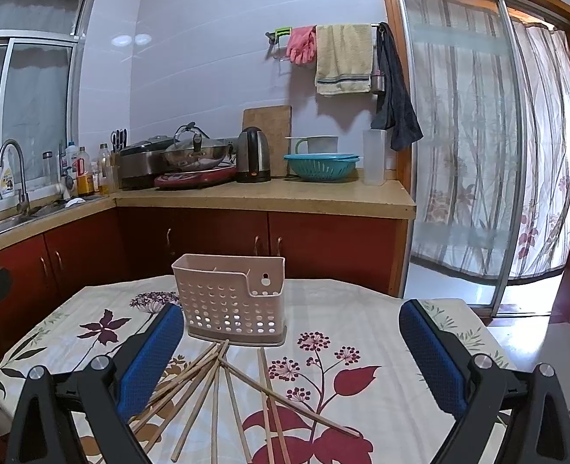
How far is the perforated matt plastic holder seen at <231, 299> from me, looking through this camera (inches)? 16.3in
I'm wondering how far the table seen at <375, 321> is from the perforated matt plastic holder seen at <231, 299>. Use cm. 28.2cm
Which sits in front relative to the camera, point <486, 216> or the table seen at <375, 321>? the table seen at <375, 321>
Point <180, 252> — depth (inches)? 36.8in
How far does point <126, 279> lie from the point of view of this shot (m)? 1.071m
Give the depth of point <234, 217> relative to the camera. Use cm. 81.4cm
